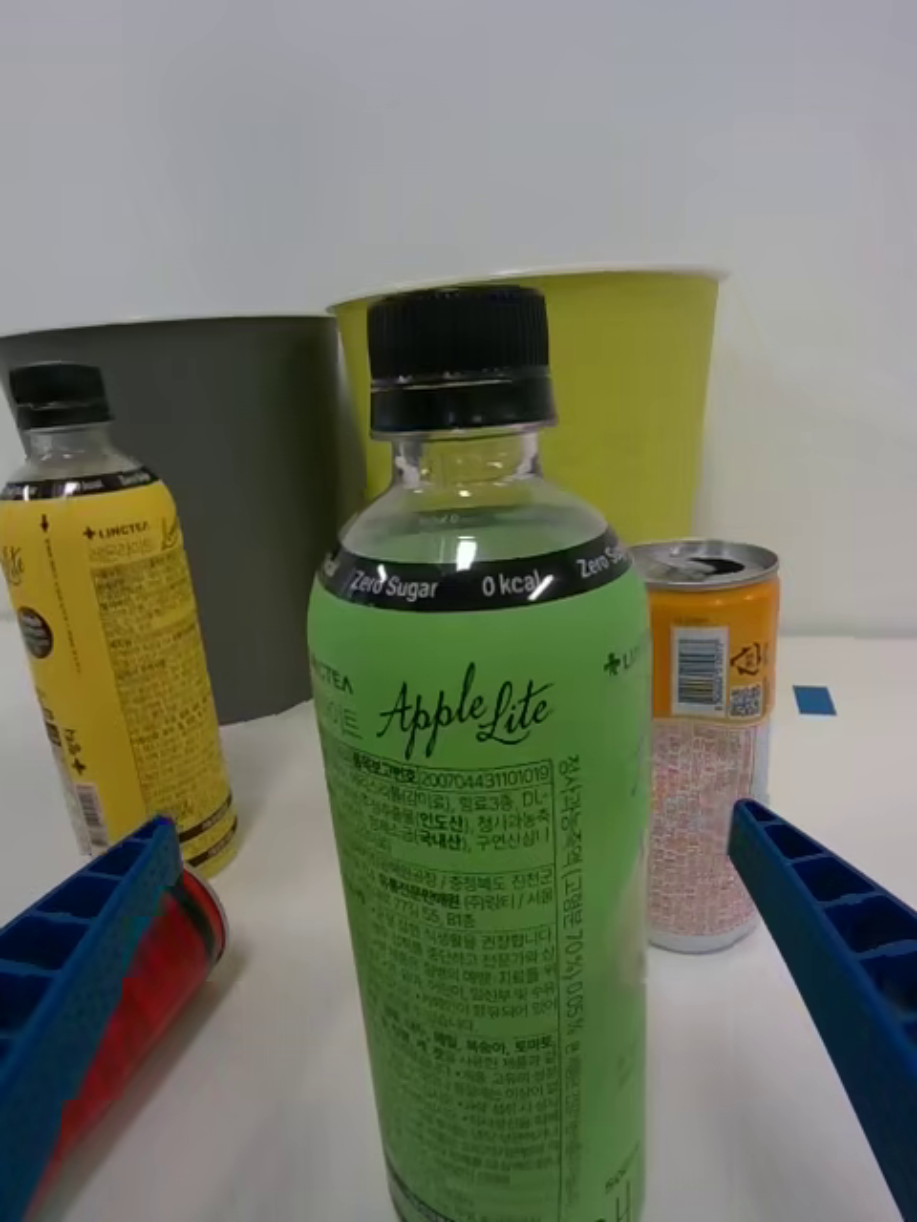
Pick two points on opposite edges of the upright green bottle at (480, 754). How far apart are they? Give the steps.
Real span ≈ 5.7 cm
Opposite edges: (324, 758), (649, 751)
Apparent span = sqrt((649 - 324)^2 + (758 - 751)^2) = 325 px
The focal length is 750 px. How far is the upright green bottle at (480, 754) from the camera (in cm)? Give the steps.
Distance = focal length * real span / apparent span = 750 * 5.7 / 325 = 13.2 cm
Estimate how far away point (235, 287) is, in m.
0.520
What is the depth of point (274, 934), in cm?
27.8
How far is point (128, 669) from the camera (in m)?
0.270
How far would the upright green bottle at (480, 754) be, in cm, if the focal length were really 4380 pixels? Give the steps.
Distance = focal length * real span / apparent span = 4380 * 5.7 / 325 = 76.8 cm
